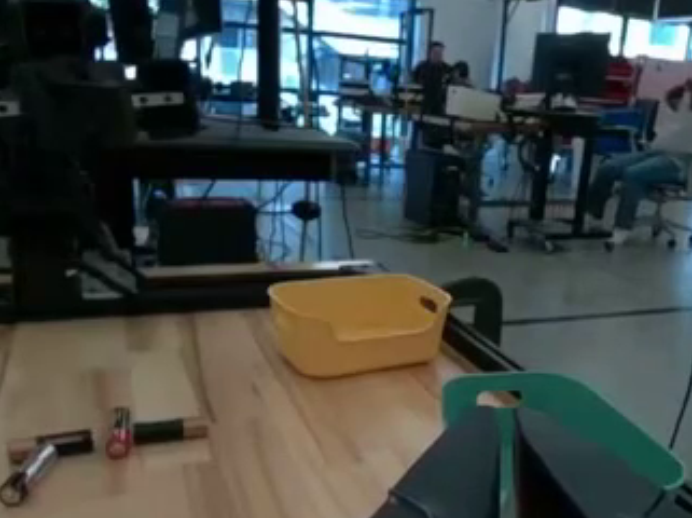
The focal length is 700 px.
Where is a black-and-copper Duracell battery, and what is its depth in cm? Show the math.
Pixel: (20, 484)
Edges: (5, 502), (52, 446)
Size in pixels = √((52 − 5)² + (502 − 446)²) = 73 px
True size ≈ 4.3 cm
Distance = focal length × true size ÷ size in pixels = 700 × 4.3 ÷ 73 = 41.2 cm
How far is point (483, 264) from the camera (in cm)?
446.1
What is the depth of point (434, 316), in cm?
64.0
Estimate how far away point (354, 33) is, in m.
5.143
